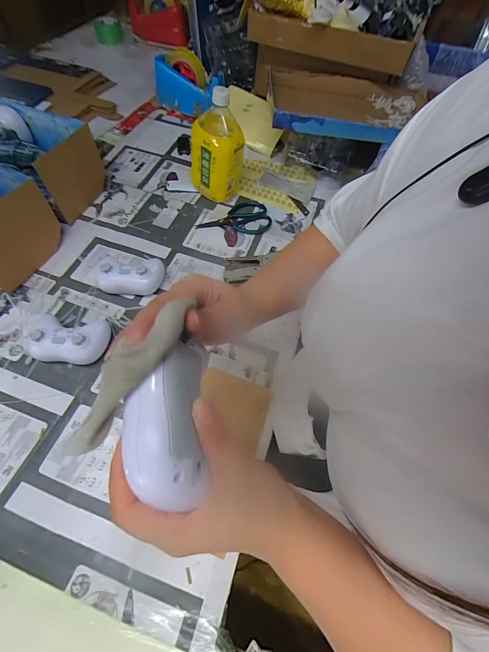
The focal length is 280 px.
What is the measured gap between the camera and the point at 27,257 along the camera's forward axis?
488 millimetres

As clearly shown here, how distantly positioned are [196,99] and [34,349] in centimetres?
75.6

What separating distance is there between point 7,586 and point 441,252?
511 millimetres

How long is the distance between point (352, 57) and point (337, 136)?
8.38 inches

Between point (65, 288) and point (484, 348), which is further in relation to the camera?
point (65, 288)

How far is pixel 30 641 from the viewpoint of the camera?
299 millimetres

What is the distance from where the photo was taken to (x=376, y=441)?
0.527 feet

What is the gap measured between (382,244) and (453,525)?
15.1cm

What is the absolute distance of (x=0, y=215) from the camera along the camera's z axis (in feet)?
1.38

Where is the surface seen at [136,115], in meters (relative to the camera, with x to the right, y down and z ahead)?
(-0.305, -0.594, 0.750)

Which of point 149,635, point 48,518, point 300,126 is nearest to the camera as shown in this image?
point 149,635

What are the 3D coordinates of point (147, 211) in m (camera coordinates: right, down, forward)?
(-0.213, -0.252, 0.596)

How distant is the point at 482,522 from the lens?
0.383ft

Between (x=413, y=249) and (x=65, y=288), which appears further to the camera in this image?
(x=65, y=288)

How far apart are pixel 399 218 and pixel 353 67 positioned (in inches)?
27.92

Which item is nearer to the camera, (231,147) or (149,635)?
(149,635)

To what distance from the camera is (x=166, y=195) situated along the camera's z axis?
621 millimetres

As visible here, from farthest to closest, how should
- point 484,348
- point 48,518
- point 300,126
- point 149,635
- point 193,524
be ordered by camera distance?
point 300,126 > point 48,518 > point 149,635 > point 193,524 > point 484,348

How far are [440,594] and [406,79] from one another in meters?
1.05

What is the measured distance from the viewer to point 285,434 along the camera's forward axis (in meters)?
0.34

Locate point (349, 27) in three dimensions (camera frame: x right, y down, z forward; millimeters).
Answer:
(229, -653, 572)

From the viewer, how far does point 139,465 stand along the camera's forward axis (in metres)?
0.15

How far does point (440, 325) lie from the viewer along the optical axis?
0.15m
